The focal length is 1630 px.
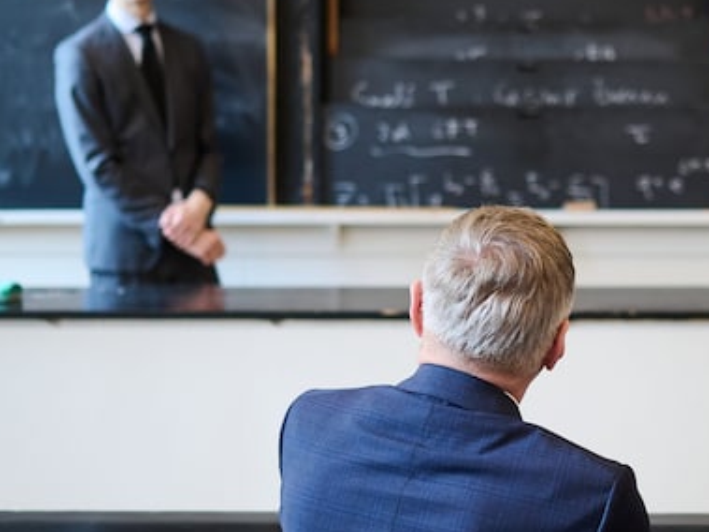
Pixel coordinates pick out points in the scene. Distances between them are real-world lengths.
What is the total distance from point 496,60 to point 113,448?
2333mm

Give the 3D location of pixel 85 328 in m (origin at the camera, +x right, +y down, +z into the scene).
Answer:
(-0.58, 0.13, 3.52)

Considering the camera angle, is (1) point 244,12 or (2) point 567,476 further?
(1) point 244,12

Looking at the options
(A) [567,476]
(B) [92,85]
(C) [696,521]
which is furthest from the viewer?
(B) [92,85]

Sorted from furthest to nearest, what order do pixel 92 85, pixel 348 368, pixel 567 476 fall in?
pixel 92 85 > pixel 348 368 > pixel 567 476

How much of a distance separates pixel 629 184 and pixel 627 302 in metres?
1.74

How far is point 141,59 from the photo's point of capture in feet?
15.4

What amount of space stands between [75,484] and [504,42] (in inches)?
96.5

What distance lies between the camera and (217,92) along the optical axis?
5342 millimetres

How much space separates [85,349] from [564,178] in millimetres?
2274

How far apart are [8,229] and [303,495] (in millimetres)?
3917

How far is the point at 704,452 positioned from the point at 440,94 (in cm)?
216

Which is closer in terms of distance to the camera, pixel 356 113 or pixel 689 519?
pixel 689 519

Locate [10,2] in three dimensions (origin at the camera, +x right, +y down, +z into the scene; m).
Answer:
(-1.12, -0.86, 5.36)

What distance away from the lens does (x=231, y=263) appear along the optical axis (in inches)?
211

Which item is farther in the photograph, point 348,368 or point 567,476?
point 348,368

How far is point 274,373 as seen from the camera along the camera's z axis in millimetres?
3518

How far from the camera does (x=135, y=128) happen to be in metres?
4.64

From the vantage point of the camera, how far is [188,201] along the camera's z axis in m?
4.55

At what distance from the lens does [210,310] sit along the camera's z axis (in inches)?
137

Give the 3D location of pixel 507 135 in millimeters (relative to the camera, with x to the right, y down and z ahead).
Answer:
(507, -430, 5352)

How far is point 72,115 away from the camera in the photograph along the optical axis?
4551 mm

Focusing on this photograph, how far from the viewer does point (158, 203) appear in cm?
451
